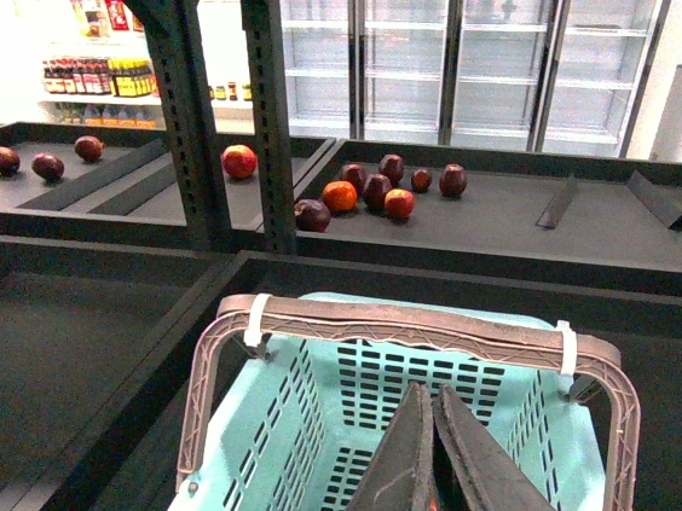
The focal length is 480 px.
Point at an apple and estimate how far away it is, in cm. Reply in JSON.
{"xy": [399, 202], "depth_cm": 121.7}
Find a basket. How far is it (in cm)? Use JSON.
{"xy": [296, 428], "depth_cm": 49.6}
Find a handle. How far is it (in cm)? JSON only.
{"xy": [487, 341], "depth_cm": 30.3}
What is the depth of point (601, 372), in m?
0.292
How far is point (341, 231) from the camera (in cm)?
117.4
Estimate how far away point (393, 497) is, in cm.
7.0
